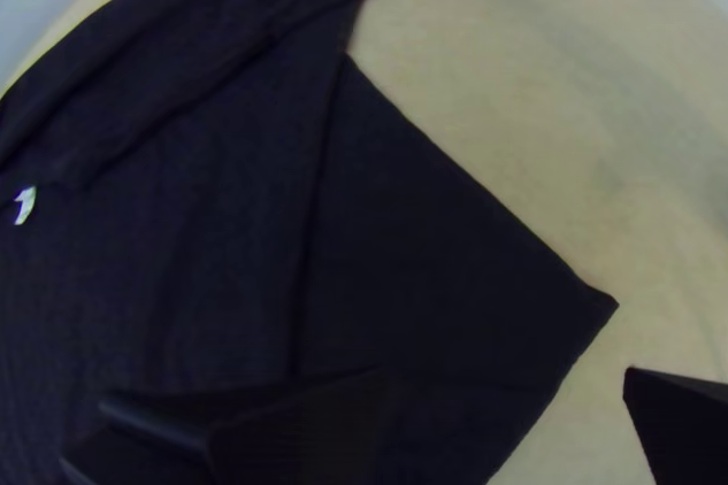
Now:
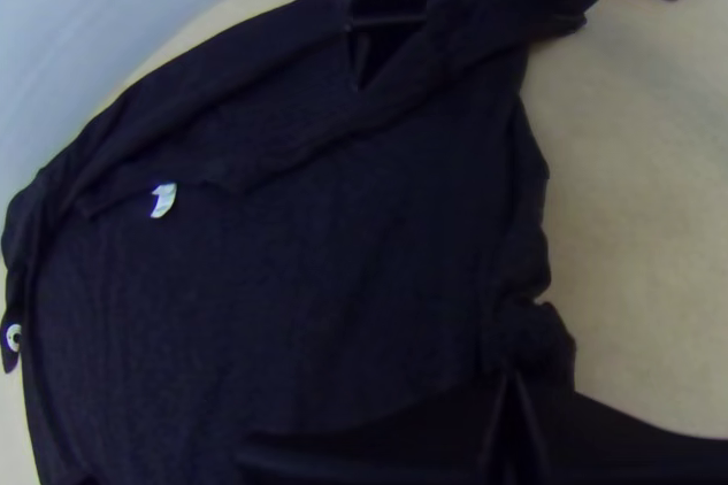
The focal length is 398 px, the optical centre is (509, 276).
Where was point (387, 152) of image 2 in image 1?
[203, 124]
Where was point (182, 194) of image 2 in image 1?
[40, 197]
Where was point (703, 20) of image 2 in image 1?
out of view
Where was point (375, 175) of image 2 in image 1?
[191, 151]
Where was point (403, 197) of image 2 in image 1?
[214, 170]
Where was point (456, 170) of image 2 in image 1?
[266, 135]
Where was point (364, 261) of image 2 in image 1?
[178, 244]
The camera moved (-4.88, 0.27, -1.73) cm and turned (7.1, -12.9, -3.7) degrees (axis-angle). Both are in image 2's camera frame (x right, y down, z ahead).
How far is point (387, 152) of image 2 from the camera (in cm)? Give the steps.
Match in image 1: (203, 124)
Lens distortion: too large to triangulate
Depth by eye: about 21.2 cm
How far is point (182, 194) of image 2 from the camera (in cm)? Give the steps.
Match in image 1: (40, 197)
Lens distortion: too large to triangulate
Depth by eye: about 18.8 cm
